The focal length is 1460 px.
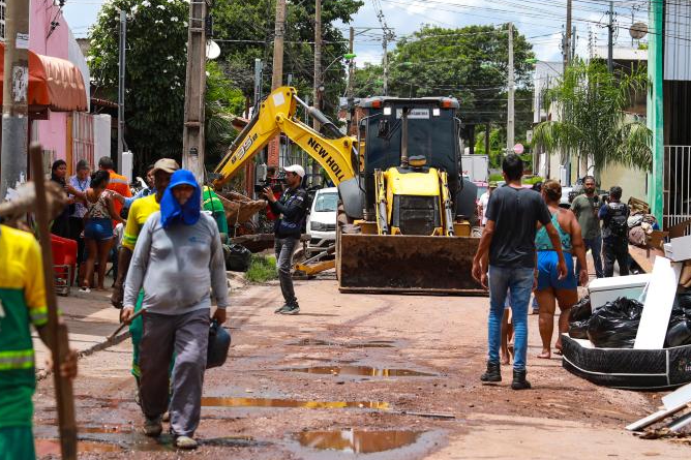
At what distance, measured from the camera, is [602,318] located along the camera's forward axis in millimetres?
13821

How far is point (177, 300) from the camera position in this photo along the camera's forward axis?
9.35 meters

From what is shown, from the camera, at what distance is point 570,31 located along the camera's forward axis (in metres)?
63.3

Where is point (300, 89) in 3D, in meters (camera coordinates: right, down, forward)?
(-2.14, -6.69, 69.60)

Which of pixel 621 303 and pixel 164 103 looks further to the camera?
pixel 164 103

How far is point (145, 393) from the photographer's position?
9642mm

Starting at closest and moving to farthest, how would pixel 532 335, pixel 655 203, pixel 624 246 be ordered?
pixel 532 335 → pixel 624 246 → pixel 655 203

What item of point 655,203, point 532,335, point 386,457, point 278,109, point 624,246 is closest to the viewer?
point 386,457

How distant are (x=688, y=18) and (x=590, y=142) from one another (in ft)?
14.2

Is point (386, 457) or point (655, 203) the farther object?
point (655, 203)

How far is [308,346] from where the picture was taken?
51.7 ft

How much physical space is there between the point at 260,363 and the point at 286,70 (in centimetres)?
5485

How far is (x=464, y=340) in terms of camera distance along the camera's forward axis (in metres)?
16.8

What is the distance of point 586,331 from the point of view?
14.9 metres

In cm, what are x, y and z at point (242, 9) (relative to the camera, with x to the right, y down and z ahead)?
(-481, -1030, 6854)

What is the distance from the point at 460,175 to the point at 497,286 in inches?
597

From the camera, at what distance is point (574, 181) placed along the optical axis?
5866cm

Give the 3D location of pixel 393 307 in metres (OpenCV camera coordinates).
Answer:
(0.70, 1.13, 21.11)

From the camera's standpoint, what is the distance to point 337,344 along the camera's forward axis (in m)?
16.0

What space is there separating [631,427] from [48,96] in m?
9.37

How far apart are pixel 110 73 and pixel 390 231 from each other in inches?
703

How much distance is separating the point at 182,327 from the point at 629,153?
29.1 meters

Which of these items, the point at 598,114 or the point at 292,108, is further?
the point at 598,114
